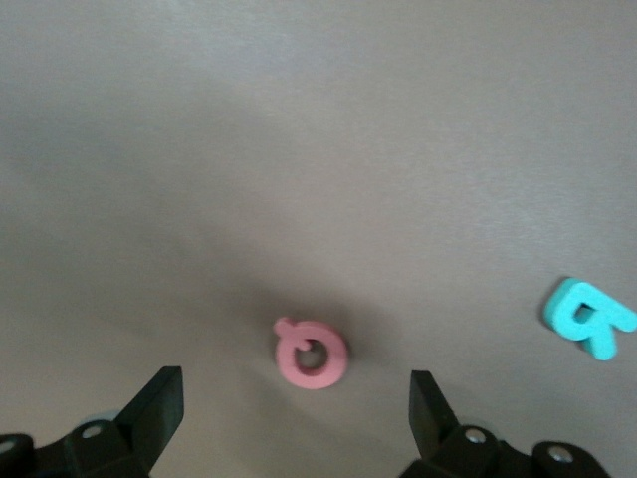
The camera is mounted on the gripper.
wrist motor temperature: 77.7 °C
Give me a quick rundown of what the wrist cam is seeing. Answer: The camera looks down at a plain, greyish surface with two small letter-shaped pieces on it, one pink and one turquoise. Two black gripper fingers reach in from the bottom edge, and a soft shadow falls across the surface.
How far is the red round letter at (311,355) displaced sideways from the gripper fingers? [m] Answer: 0.005 right
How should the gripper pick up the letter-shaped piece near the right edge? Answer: Gently, gripping by its outer edges
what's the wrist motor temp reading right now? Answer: 77.7 °C
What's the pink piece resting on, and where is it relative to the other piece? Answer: It's on the plain greyish surface, to the left of the turquoise piece.
